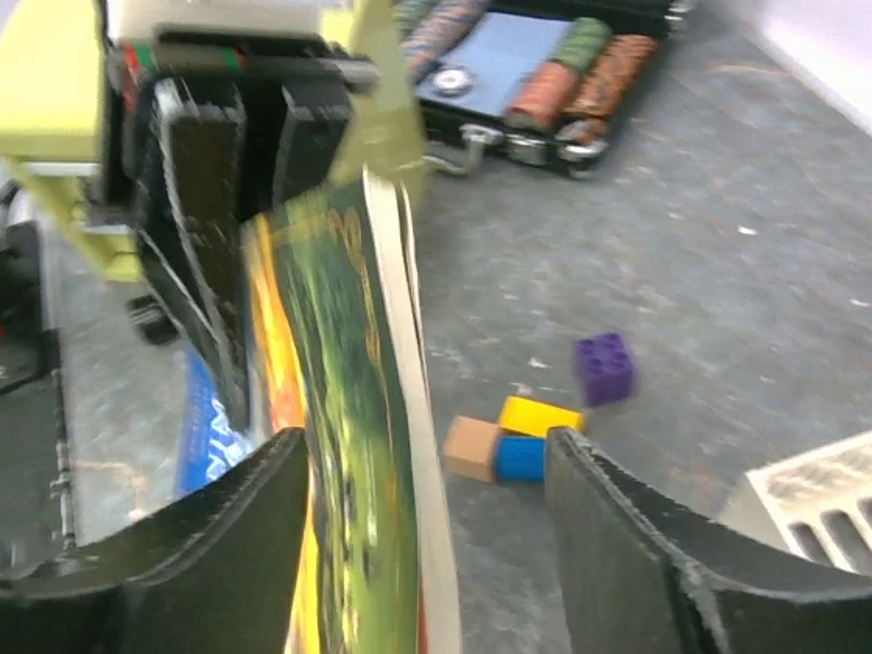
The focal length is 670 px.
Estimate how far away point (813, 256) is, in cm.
50.6
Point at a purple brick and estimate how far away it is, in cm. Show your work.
Pixel: (604, 366)
Edges: (596, 337), (613, 401)
Apparent size = √((613 - 596)² + (401 - 337)²) = 66 px
True size ≈ 4.5 cm
Depth = focal length × true size / apparent size = 670 × 4.5 / 66 = 45.7 cm
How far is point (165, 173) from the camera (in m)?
0.205
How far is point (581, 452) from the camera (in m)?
0.122
